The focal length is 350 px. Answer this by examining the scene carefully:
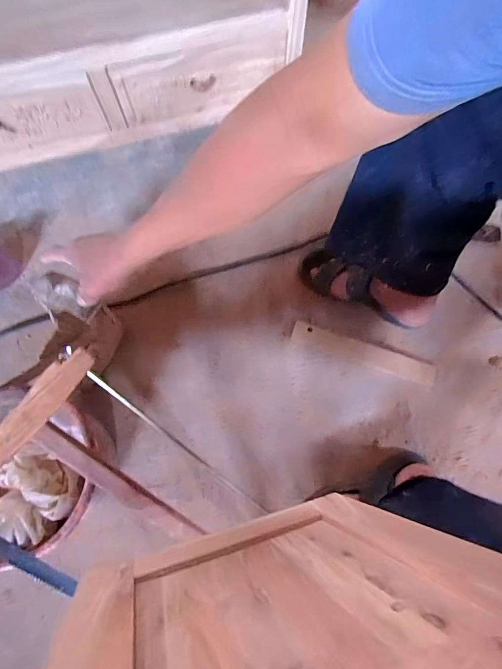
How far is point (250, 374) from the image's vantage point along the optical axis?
70.2cm

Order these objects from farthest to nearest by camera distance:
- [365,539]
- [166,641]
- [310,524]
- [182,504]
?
[182,504]
[310,524]
[365,539]
[166,641]

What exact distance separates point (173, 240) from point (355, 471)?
49.0 cm

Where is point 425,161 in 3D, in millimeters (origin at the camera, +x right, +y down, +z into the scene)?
(182, -180, 370)

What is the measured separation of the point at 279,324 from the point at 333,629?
0.538 meters

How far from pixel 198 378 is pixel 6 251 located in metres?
0.535

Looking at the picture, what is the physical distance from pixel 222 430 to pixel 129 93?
2.275 ft

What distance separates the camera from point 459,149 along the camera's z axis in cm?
33.6

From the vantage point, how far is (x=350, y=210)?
0.518 metres

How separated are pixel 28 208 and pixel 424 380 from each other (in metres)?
0.959

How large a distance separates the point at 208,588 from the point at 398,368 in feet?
1.718

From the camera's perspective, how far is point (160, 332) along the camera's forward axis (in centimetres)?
70.8

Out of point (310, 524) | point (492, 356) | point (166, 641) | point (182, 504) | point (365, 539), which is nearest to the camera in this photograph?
point (166, 641)

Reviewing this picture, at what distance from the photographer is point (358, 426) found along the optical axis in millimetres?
662

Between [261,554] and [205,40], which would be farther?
[205,40]

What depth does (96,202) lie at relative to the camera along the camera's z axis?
87.0 cm

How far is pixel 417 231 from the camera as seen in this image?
1.444 feet

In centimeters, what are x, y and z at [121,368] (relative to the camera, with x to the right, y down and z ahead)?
(-24.1, 6.3, 66.1)

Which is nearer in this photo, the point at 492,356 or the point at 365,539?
the point at 365,539

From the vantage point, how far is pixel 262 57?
73.0cm

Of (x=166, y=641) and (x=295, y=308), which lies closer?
(x=166, y=641)

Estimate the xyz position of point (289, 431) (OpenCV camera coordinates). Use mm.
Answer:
(71, 180, 661)

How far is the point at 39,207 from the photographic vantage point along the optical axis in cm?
84.5
